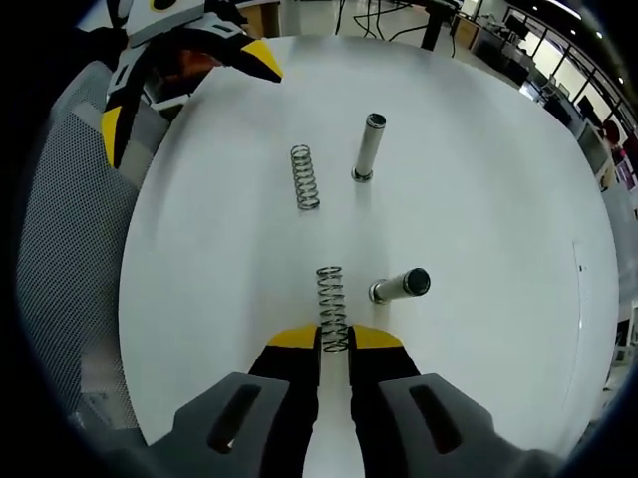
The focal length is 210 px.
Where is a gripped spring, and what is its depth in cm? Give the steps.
Pixel: (329, 289)
Opposite edges: (319, 310), (344, 308)
Apparent size = sqrt((344 - 319)^2 + (310 - 308)^2) = 25 px
Physical size: about 1.5 cm
Depth = focal length * physical size / apparent size = 210 * 1.5 / 25 = 12.6 cm
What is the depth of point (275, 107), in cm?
18.8
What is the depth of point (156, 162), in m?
0.166
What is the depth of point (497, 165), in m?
0.174
